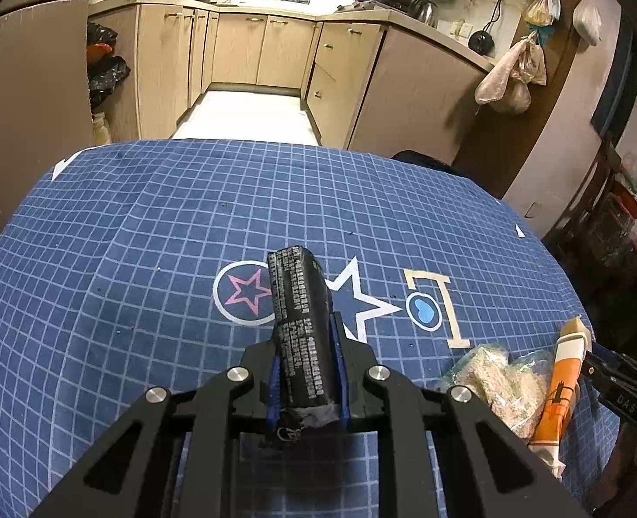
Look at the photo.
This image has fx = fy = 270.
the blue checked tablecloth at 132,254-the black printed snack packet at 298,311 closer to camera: the black printed snack packet
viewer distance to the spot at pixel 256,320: 0.132 m
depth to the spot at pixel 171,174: 0.191 m
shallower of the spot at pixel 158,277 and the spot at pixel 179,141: the spot at pixel 158,277
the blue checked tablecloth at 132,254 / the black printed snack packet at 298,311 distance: 0.116 m
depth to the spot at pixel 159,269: 0.134 m
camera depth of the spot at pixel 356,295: 0.157 m
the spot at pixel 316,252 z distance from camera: 0.172 m
